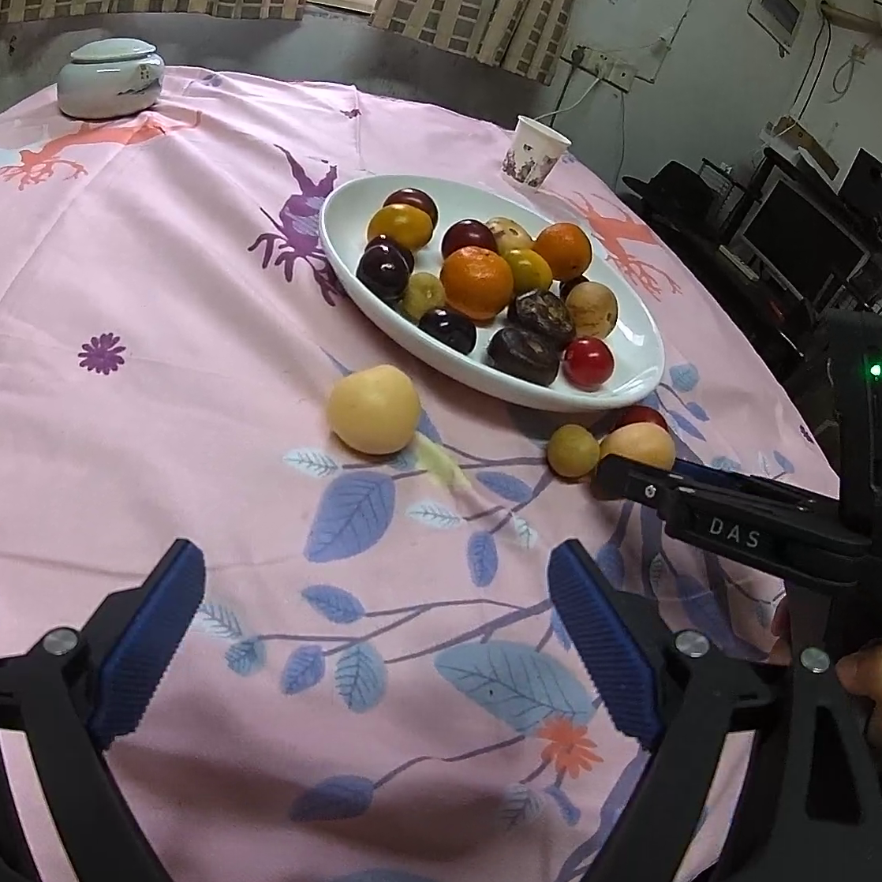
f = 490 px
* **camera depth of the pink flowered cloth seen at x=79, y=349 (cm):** 21
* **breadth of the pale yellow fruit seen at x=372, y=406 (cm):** 4
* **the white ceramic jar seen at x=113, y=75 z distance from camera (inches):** 15
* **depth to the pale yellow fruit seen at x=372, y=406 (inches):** 8
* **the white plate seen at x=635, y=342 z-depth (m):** 0.32
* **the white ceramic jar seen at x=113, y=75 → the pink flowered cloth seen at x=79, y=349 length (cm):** 41
